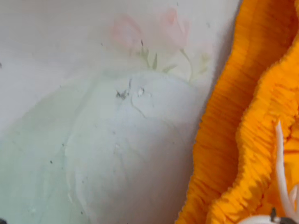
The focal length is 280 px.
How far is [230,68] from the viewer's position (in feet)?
0.706

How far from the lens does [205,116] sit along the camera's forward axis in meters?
0.210

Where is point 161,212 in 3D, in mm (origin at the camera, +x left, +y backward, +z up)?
(-8, -202, -64)

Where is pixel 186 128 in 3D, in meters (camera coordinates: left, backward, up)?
(-0.027, -0.211, -0.010)

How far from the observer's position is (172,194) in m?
0.205

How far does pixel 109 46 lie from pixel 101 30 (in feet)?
0.039

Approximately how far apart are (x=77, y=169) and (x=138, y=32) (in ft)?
0.324

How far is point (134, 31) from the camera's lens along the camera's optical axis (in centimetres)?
19.7

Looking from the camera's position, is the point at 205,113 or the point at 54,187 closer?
the point at 54,187

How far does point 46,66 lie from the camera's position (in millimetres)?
176

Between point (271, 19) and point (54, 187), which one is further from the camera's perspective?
point (271, 19)

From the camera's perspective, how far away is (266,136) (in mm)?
195

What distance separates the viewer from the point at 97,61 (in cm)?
18.8

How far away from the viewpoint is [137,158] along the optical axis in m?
0.196

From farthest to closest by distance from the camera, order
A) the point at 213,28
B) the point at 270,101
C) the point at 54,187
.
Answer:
1. the point at 213,28
2. the point at 270,101
3. the point at 54,187

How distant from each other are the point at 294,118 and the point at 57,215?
177 millimetres

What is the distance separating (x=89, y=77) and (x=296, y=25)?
0.163 m

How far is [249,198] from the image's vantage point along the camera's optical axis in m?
0.178

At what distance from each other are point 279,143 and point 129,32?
127mm

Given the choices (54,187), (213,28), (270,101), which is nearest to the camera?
(54,187)

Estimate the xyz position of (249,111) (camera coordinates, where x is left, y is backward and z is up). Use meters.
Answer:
(-0.069, -0.194, 0.001)

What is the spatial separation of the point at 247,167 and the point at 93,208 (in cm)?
10.1

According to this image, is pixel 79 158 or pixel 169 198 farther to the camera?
pixel 169 198
